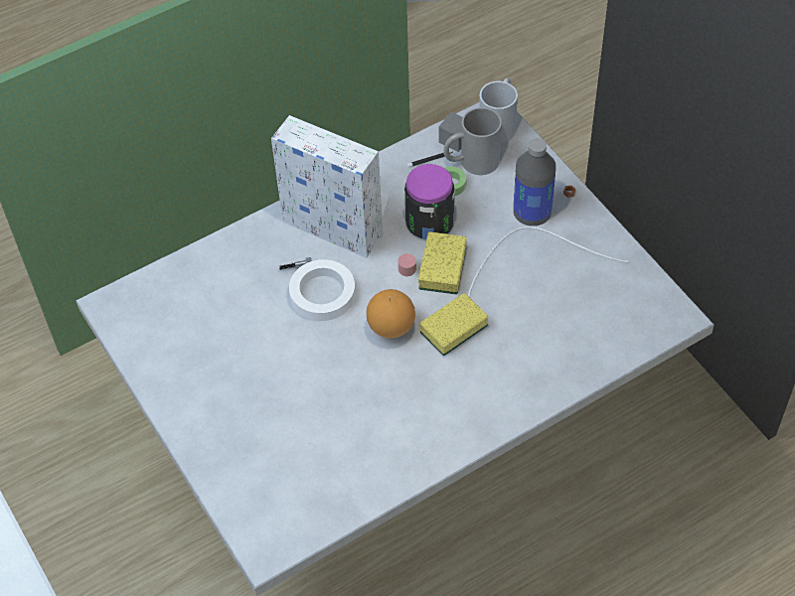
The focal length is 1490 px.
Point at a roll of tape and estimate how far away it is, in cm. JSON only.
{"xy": [322, 309], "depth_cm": 248.7}
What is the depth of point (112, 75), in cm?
270.6
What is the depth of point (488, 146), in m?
2.617
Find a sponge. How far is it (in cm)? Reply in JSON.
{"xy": [453, 324], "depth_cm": 245.7}
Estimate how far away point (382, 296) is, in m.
2.439
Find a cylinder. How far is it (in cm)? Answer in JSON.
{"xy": [406, 264], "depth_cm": 253.6}
